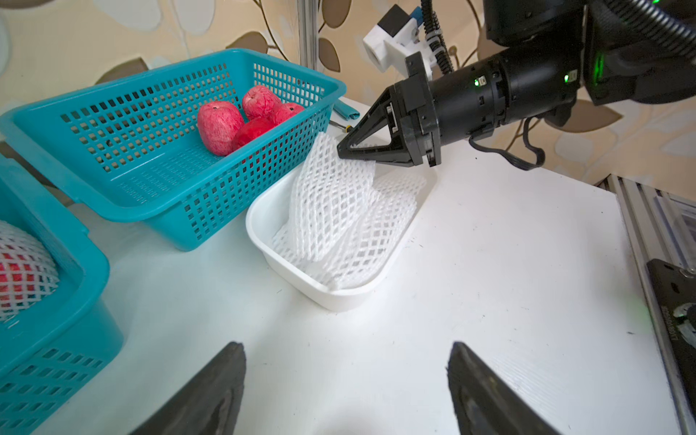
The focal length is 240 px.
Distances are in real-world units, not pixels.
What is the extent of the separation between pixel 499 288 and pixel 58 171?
1.530 ft

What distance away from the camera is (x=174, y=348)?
8.97 inches

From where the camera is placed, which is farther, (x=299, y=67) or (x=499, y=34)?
(x=299, y=67)

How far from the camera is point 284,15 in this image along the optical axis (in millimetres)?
548

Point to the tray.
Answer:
[260,230]

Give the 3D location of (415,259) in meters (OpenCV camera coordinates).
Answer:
(0.089, 0.053, 0.314)

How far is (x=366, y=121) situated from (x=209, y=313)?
9.80 inches

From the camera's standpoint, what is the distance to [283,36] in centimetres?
56.8

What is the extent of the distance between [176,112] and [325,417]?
458 millimetres

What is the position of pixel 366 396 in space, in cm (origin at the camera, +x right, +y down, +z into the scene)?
(1.8, 15.1, 21.7)

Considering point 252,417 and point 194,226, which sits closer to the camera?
point 252,417

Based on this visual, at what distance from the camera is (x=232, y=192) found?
0.949 ft

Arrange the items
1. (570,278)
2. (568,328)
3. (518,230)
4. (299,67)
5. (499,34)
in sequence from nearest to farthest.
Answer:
(499,34)
(568,328)
(570,278)
(518,230)
(299,67)

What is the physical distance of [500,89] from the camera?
0.206 m

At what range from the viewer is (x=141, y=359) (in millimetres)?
220

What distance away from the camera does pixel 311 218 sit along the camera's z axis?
268 millimetres

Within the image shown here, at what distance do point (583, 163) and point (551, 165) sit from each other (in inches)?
1.97

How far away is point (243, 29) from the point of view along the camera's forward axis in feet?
1.568
